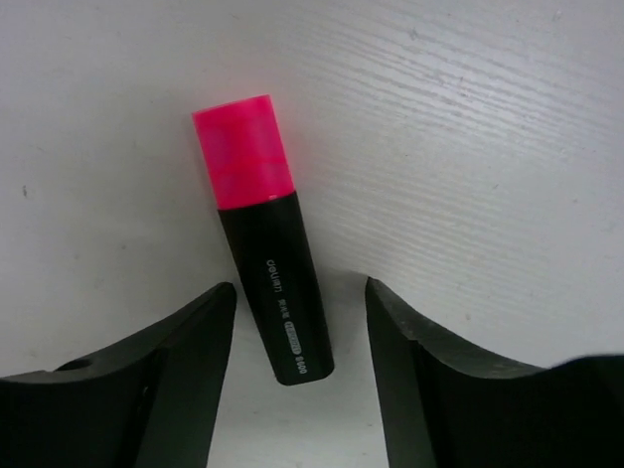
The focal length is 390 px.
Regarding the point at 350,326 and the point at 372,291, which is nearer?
the point at 372,291

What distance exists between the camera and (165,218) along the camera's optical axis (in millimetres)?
142

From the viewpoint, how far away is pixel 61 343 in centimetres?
15.4

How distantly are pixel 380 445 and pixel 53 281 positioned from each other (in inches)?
5.95

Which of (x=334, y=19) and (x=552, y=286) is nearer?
(x=334, y=19)

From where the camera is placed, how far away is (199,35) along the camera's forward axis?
12.6cm

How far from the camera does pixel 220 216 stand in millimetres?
133

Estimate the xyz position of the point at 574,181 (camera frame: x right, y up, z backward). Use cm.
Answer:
(9.7, 1.9, -14.3)

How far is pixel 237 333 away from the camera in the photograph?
155 millimetres

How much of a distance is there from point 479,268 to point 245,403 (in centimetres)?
11.0

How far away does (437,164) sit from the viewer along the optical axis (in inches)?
5.49

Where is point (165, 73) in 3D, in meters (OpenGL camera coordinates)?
(-0.048, 0.053, -0.129)

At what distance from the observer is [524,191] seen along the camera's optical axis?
0.14 m

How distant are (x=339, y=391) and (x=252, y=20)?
0.14 metres

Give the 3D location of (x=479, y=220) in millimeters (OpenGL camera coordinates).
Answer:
(62, 5, -146)

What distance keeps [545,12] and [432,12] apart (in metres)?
0.04

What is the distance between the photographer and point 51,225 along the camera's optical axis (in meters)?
0.14

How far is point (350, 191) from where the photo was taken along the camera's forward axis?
0.14 metres

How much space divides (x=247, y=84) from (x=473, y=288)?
11.3 centimetres

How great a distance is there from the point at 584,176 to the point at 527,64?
0.153ft

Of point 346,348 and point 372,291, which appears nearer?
point 372,291
